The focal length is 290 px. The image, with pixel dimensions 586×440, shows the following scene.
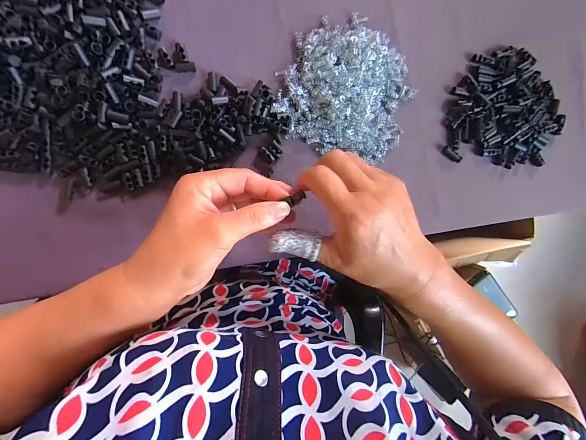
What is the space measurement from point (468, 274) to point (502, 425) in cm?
61.7

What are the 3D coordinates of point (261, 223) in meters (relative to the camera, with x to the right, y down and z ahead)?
(-0.024, 0.002, 0.213)

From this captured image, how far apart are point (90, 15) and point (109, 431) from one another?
328 mm

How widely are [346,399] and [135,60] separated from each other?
0.34 m

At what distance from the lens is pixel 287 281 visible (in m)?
0.41

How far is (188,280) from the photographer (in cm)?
19.9

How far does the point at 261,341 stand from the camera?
0.749 feet

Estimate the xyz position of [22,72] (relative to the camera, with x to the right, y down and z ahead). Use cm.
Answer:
(-24.1, -13.1, 25.5)

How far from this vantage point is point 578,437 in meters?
0.23

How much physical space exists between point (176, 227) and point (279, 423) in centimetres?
14.6

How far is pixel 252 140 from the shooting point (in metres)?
0.31

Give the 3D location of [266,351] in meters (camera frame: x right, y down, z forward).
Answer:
(-0.021, 0.101, 0.220)

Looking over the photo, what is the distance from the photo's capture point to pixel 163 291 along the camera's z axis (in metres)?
0.20

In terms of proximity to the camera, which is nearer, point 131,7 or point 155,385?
point 155,385

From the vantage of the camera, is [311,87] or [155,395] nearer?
[155,395]

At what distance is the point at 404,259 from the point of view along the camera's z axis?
228 mm

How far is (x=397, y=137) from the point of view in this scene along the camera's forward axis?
0.33 m

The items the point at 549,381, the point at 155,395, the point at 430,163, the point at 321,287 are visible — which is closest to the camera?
the point at 155,395

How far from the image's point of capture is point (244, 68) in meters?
0.30

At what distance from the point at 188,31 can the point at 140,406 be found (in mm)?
319

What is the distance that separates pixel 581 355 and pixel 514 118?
132.7 cm

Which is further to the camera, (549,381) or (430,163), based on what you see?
(430,163)

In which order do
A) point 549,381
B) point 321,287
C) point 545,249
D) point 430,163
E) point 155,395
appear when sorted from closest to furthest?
point 155,395 → point 549,381 → point 430,163 → point 321,287 → point 545,249
